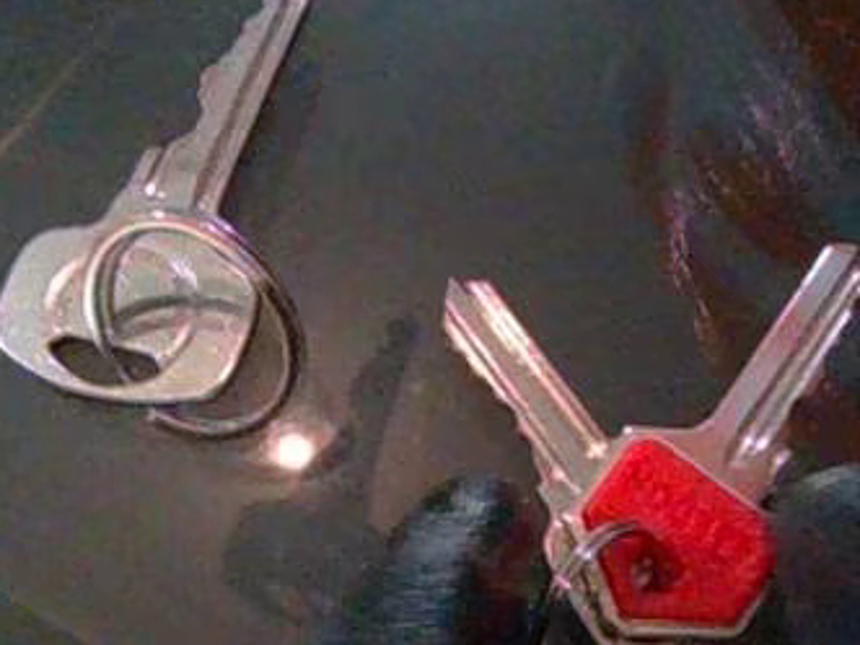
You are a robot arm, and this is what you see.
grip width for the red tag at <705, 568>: 1.8 cm.
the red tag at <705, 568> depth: 10.0 cm.
